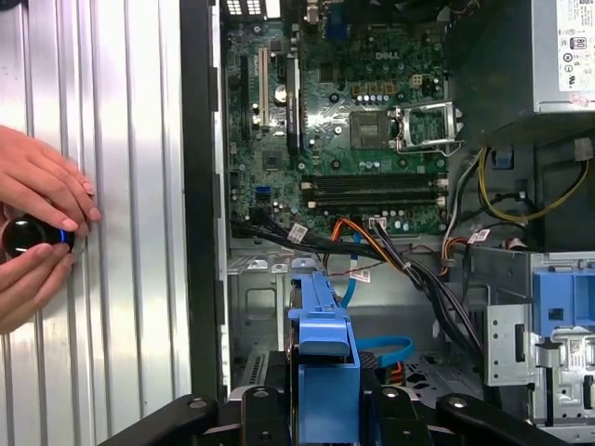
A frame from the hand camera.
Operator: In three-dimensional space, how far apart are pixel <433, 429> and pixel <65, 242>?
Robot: 42.1 cm
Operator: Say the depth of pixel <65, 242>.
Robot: 40.3 cm
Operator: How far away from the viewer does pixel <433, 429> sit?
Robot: 10.5 cm
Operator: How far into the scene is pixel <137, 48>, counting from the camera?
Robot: 43.4 cm
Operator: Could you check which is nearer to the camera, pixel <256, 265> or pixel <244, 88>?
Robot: pixel <256, 265>
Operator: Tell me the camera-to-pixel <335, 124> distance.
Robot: 41.6 cm
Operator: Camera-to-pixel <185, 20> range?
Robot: 25.7 cm
